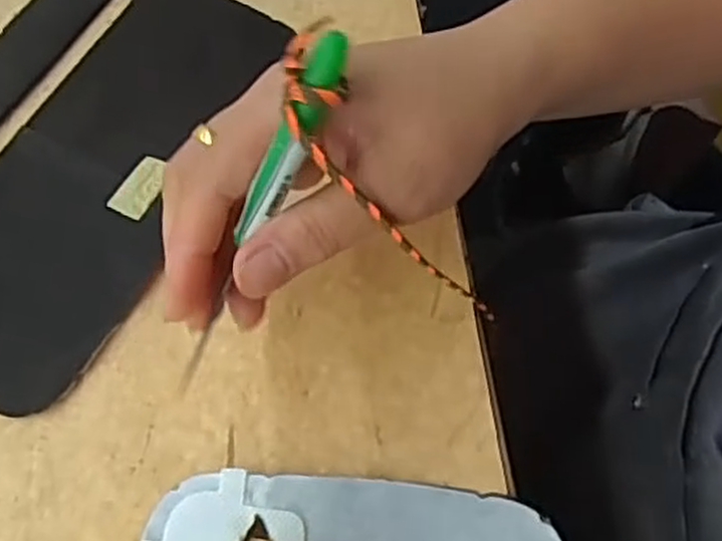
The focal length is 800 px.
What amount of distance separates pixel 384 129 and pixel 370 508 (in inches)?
4.60

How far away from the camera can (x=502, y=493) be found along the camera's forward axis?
0.26 meters

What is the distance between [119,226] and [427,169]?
130 millimetres

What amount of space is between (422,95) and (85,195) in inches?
5.78

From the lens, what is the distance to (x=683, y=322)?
390mm

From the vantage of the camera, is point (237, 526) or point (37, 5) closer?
point (237, 526)

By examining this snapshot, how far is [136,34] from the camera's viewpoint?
0.34 m

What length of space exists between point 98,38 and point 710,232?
0.33 meters

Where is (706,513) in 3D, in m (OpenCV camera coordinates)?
(0.127, 0.089, 0.315)

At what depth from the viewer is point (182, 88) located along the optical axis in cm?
33.0

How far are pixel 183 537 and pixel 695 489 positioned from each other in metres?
0.19

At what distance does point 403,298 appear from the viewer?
287 millimetres

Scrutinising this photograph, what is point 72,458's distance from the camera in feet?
0.87

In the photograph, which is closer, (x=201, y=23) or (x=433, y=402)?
(x=433, y=402)

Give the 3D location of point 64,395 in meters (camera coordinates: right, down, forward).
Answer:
(-0.103, 0.044, 0.274)

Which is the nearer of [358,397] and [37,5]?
[358,397]

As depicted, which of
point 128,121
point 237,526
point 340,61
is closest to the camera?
point 340,61

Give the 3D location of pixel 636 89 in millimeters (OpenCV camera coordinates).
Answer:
(101, -67, 300)

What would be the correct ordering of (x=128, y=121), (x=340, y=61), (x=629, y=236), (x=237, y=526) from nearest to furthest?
1. (x=340, y=61)
2. (x=237, y=526)
3. (x=128, y=121)
4. (x=629, y=236)

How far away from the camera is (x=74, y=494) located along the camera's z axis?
0.857 ft

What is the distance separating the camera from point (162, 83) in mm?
332

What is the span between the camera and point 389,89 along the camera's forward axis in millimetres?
228

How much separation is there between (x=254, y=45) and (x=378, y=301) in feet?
0.43
